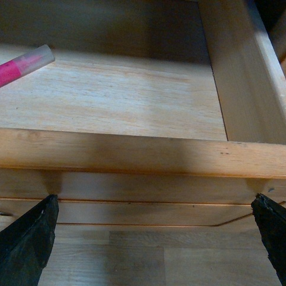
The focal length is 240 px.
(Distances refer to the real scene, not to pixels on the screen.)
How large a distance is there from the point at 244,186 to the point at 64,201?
77 mm

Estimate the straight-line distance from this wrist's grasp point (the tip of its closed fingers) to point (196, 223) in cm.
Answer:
7.7

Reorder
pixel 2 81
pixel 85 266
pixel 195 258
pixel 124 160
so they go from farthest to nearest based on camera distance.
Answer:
pixel 195 258
pixel 85 266
pixel 2 81
pixel 124 160

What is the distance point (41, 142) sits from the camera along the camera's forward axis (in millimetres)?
76

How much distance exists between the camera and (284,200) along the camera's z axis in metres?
0.113

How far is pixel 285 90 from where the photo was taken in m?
0.153

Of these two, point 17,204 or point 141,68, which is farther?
point 141,68

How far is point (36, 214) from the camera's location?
7.9cm

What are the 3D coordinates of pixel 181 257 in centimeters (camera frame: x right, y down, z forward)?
(7.2, 21.3, 44.0)

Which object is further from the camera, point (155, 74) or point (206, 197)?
point (155, 74)

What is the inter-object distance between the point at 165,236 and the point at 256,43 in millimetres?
376

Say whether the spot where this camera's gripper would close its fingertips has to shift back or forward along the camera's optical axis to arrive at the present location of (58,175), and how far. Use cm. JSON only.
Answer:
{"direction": "back", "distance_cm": 2.0}

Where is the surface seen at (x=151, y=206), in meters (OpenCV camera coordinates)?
(0.004, 0.031, 0.116)

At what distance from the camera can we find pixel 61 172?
7.7 cm

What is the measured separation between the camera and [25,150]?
7.5cm

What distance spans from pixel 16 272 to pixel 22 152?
0.036m

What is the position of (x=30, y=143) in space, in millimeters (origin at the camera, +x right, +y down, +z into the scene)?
(-37, 0, 75)

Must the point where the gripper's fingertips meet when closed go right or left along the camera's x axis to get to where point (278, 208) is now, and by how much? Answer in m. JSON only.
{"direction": "right", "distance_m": 0.045}

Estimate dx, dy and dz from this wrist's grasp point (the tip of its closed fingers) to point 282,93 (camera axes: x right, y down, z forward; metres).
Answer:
(0.084, -0.054, 0.051)

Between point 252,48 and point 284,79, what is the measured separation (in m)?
0.035

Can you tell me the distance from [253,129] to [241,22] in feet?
0.288

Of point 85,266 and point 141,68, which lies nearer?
point 141,68

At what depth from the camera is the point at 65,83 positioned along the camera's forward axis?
0.213 meters

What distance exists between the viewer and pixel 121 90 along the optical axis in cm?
22.1

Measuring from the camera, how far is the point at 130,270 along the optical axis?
41.3 centimetres

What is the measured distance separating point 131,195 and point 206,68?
19.5 centimetres

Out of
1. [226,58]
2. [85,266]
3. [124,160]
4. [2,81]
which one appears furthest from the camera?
[85,266]
